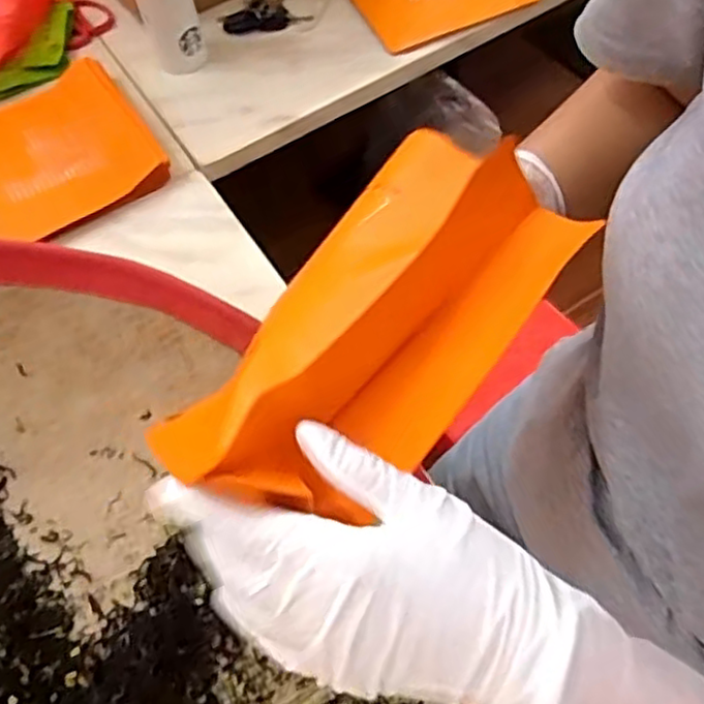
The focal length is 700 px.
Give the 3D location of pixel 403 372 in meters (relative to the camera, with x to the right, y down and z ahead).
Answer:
(0.025, 0.010, 0.332)

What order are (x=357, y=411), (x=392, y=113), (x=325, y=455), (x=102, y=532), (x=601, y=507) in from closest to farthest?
(x=325, y=455) → (x=357, y=411) → (x=601, y=507) → (x=102, y=532) → (x=392, y=113)

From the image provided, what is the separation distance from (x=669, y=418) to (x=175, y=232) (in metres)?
0.644

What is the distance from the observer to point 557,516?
0.445 m

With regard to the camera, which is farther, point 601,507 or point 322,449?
point 601,507

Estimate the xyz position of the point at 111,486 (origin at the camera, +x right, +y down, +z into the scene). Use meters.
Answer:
(-0.224, 0.125, 0.664)

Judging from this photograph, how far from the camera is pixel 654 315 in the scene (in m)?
0.278

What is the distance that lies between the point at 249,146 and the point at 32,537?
506mm

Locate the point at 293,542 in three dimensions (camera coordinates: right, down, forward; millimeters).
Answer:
(-22, 70, 263)

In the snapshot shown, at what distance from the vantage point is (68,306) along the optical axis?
677mm

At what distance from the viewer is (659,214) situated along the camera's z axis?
10.76 inches

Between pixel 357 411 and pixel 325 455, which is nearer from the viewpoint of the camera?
pixel 325 455

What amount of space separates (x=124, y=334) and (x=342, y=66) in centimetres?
48.0

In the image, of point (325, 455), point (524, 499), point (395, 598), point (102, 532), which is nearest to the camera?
point (395, 598)

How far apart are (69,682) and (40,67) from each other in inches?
30.14

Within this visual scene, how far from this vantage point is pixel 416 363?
0.334 m

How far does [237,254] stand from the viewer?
0.787 m

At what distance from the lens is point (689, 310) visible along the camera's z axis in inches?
10.28

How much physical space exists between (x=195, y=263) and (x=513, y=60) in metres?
1.369

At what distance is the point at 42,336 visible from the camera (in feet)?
2.232

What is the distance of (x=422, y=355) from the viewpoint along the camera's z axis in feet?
1.105

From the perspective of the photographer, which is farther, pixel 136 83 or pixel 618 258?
pixel 136 83

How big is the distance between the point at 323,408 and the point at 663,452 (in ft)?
0.511
